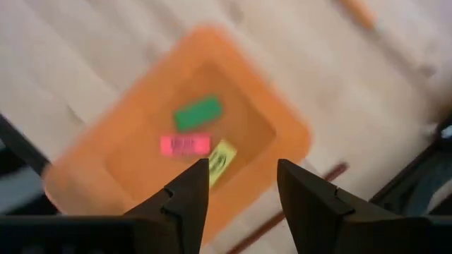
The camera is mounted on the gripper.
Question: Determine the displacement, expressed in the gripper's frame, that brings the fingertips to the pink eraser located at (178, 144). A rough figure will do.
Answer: 6 cm left, 4 cm down, 11 cm forward

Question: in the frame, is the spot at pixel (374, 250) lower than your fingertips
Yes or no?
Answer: yes

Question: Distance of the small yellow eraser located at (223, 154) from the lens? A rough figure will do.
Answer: approx. 23 cm

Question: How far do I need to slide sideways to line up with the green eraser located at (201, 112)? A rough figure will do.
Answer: 3 cm left

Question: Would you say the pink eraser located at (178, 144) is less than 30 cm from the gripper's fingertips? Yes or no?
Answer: yes

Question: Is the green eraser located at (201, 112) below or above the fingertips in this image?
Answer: above

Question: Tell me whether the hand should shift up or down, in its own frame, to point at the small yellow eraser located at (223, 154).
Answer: down

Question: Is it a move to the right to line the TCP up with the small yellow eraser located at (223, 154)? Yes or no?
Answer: no

